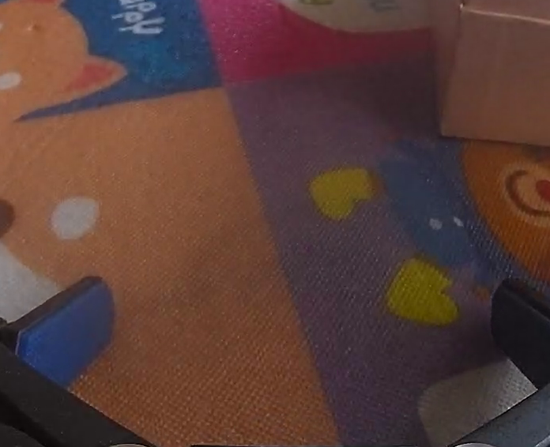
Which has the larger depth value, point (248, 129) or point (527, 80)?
Point (248, 129).
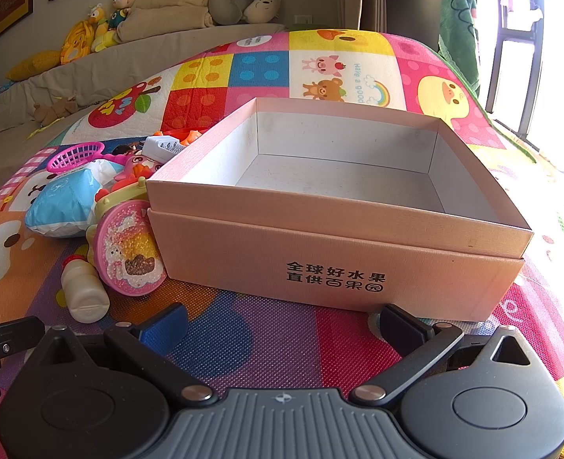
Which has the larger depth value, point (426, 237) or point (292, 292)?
Point (292, 292).
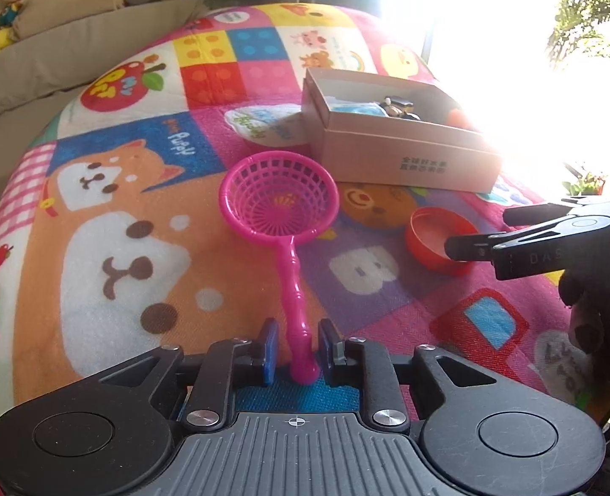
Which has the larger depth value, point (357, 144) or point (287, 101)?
Point (287, 101).
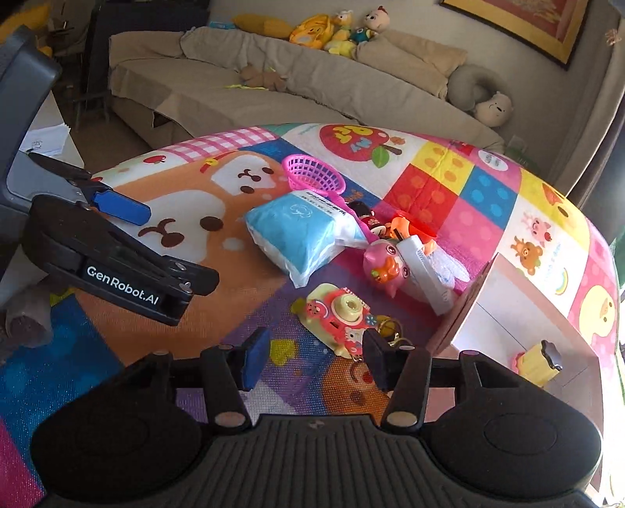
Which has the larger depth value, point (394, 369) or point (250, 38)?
Point (250, 38).
